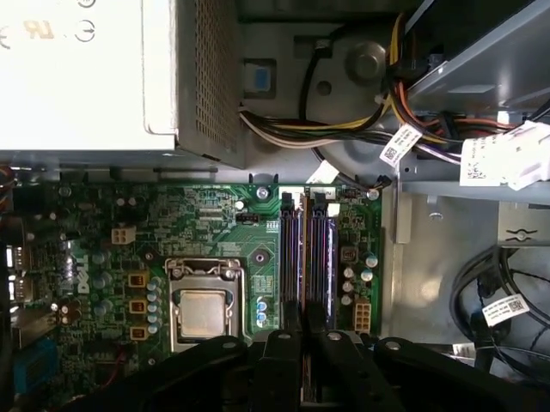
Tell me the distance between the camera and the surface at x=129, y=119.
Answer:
The camera is 8.1cm from the surface at x=129, y=119.
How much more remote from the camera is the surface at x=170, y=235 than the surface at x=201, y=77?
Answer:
12.2cm, approximately.
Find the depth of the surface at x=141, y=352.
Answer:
Its depth is about 23.5cm.
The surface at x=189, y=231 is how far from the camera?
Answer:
That's 22.7cm.
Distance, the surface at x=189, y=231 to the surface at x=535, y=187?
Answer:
Looks like 18.6cm.
